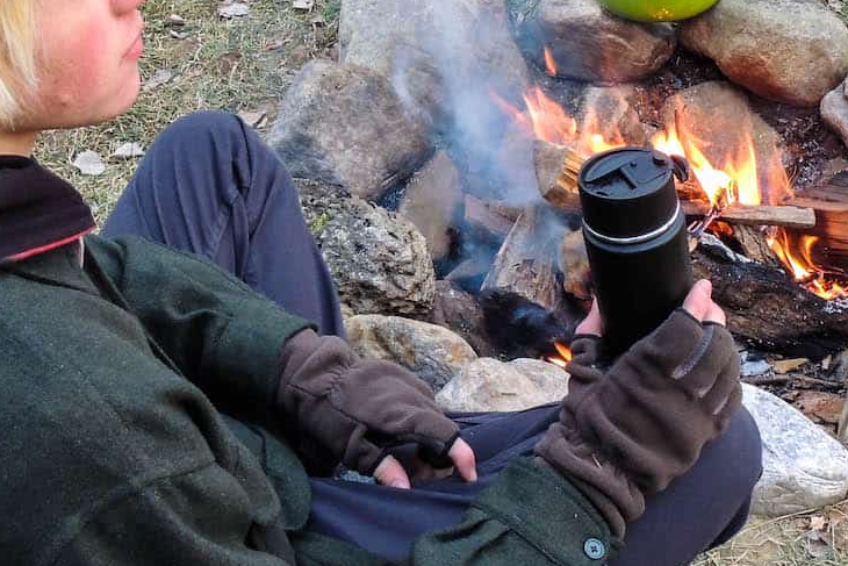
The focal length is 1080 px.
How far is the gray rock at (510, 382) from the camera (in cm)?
275.0
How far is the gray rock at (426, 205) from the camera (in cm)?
366.2
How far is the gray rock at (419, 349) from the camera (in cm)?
296.7
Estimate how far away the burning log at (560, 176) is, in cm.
331.8
